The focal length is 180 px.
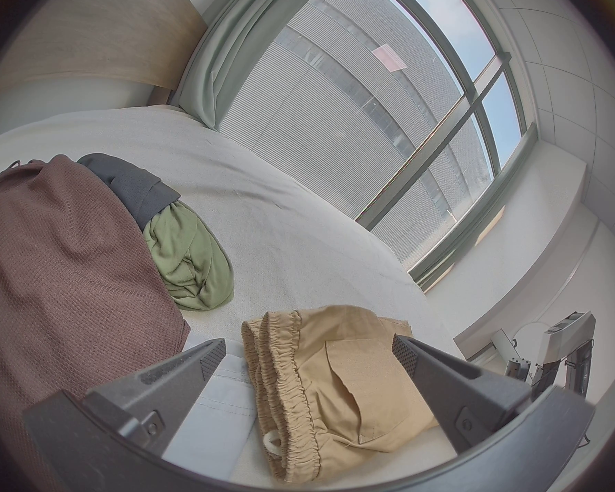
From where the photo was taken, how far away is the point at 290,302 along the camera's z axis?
261 mm

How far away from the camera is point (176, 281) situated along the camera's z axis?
0.491ft

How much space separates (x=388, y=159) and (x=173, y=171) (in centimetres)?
139.9

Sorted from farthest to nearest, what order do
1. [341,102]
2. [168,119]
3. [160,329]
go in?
[341,102] > [168,119] > [160,329]

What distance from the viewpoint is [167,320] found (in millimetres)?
121

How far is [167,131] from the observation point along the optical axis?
387mm

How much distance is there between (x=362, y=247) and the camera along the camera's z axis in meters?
0.82

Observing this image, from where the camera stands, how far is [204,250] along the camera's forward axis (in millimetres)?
184

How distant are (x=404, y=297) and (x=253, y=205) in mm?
687

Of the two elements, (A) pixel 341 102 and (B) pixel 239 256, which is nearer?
(B) pixel 239 256

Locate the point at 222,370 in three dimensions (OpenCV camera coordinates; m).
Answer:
(-0.076, 0.111, 0.128)

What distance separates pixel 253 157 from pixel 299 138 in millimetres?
376

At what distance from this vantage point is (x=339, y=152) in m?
1.12

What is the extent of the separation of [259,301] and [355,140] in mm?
1248

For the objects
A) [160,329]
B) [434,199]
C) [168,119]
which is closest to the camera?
[160,329]

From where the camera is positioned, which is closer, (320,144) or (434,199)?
(320,144)

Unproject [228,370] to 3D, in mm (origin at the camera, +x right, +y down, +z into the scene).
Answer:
(-71, 112, 131)

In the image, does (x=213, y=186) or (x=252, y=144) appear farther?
(x=252, y=144)

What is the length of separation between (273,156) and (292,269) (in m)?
0.96

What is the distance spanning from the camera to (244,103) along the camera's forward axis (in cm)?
82.5

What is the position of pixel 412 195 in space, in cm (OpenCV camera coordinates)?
(93.3, -45.4, 141.4)

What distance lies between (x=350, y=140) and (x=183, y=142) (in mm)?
1032

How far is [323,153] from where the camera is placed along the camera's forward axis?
1.11 m
